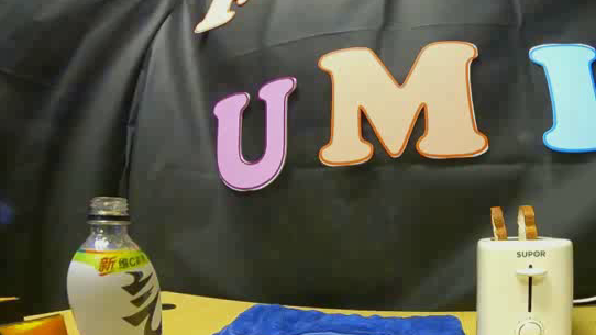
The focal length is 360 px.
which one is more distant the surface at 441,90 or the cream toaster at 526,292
surface at 441,90
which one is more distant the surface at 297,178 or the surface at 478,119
surface at 297,178
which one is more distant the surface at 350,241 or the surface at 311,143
surface at 311,143
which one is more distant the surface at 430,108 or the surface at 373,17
surface at 373,17
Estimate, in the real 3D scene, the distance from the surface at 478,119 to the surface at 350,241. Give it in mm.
450
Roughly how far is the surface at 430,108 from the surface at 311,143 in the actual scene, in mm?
328
